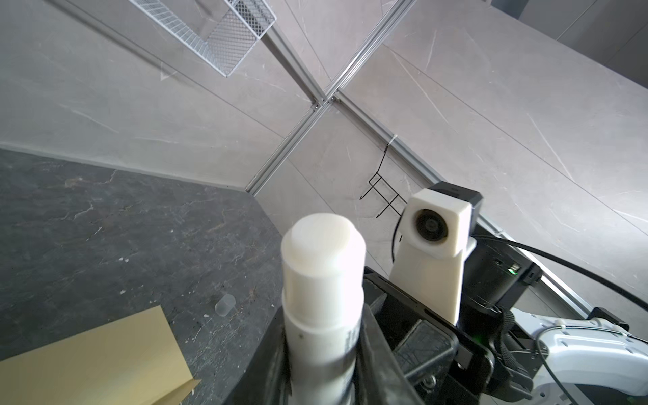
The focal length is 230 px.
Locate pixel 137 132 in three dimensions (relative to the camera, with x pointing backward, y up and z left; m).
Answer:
(-0.477, 0.117, 0.393)

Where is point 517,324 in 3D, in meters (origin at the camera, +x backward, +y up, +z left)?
(-0.241, -0.133, -0.206)

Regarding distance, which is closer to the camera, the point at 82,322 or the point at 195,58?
the point at 82,322

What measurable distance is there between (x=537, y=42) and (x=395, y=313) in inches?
33.42

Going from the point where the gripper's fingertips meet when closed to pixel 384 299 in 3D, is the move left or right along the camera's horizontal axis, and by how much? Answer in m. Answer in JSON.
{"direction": "right", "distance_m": 0.043}

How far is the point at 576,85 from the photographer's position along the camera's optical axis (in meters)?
0.579

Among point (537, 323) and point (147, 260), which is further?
point (147, 260)

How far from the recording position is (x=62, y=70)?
0.345 m

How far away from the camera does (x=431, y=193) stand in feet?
0.479

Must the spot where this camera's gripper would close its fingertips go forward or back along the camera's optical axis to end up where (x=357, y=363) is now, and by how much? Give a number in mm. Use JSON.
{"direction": "back", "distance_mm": 17}

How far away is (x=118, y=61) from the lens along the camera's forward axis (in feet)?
1.260

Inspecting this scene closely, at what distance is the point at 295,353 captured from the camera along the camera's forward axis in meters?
0.067

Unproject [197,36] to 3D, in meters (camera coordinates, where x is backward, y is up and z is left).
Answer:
(-0.412, 0.265, 0.230)

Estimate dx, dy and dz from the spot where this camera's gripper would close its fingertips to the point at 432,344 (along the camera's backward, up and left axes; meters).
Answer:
(-0.030, -0.027, -0.060)

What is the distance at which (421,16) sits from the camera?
74.5 centimetres

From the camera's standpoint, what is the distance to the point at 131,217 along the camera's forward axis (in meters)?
0.408

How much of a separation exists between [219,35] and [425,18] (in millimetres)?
668

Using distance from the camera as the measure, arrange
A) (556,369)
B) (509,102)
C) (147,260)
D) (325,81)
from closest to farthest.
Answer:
(556,369), (147,260), (509,102), (325,81)

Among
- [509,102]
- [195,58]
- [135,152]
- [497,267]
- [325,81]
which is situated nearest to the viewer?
[497,267]

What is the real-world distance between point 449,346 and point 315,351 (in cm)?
10.1

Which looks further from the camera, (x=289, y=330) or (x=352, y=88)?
(x=352, y=88)

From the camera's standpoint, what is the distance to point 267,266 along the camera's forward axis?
0.601 meters

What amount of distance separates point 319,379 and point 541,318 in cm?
33.3

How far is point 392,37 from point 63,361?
986 millimetres

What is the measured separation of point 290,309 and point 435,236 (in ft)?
0.362

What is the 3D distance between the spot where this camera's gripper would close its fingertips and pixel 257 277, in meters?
0.495

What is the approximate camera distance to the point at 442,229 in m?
0.135
